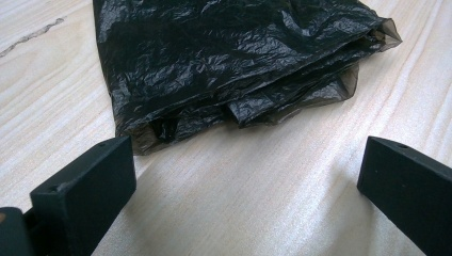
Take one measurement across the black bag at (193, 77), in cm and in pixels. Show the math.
True size ≈ 12.3 cm
Edges: (105, 77), (357, 77)
Apparent size = 357 − 105 = 252 px
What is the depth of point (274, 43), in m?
0.099
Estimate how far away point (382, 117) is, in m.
0.115
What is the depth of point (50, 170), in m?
0.102
